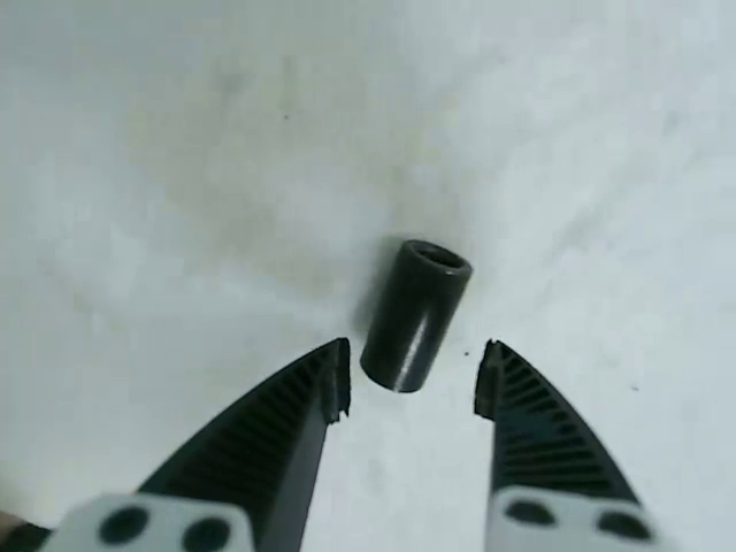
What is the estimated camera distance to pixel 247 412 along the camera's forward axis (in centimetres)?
10.0

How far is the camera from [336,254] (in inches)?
5.78

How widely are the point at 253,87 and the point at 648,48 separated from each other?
0.095 meters

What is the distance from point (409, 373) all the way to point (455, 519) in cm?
8.1

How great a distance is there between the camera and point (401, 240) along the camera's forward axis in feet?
0.477

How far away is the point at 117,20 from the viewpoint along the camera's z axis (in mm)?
120

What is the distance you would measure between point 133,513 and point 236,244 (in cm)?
8.3

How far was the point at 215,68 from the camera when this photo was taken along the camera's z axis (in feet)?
0.411

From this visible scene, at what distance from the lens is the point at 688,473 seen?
18.4 cm

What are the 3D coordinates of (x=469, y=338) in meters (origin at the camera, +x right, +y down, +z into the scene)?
(0.028, 0.019, 0.159)

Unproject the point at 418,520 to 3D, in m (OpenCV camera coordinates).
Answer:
(0.014, 0.088, 0.189)

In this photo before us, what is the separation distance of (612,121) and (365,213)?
68mm

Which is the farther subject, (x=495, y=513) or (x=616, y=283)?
(x=616, y=283)

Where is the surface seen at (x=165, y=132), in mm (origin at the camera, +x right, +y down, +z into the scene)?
(-54, -36, 132)

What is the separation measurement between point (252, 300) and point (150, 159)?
0.047m

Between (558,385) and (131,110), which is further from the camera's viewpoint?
(558,385)

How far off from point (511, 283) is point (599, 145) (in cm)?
4.4

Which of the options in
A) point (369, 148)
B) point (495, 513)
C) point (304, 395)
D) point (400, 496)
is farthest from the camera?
point (400, 496)

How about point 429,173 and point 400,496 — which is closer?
point 429,173

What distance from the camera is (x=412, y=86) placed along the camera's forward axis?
12.9 cm

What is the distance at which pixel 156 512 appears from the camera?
0.242 ft

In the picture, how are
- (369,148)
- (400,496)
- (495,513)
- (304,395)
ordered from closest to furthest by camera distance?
(495,513) → (304,395) → (369,148) → (400,496)

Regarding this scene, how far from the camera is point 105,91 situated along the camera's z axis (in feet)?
0.416
